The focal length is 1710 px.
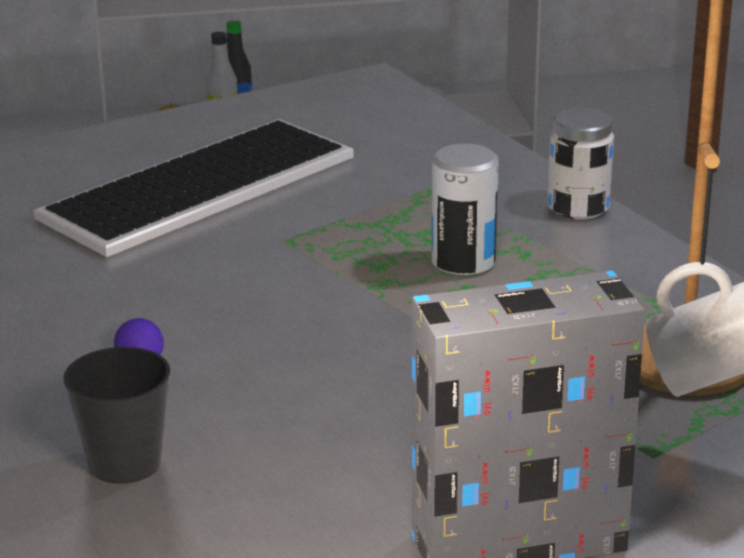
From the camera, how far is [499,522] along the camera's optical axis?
1284 mm

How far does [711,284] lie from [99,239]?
63.3 centimetres

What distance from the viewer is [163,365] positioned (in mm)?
1419

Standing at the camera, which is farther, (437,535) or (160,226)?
(160,226)

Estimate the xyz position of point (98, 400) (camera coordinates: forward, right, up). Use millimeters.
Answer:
(1365, -219, -97)

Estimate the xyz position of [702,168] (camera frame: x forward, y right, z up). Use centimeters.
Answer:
(148.0, 28.7, 9.6)

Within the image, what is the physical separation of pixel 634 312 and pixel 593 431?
101 millimetres

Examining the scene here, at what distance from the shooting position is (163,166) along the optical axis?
1.944 meters

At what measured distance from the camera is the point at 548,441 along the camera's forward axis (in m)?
1.260

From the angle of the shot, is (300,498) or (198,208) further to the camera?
(198,208)

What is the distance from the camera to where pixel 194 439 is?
1474 mm

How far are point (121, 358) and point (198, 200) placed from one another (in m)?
0.449

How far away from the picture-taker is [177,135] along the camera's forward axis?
2.066 m

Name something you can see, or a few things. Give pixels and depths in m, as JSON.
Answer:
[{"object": "cup", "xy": [120, 424], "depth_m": 1.378}, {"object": "mug", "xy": [697, 333], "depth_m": 1.381}]

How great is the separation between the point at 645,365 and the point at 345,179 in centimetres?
52.4

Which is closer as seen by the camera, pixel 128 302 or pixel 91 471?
pixel 91 471

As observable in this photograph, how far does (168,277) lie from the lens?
1.740m

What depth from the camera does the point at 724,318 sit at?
1373 millimetres
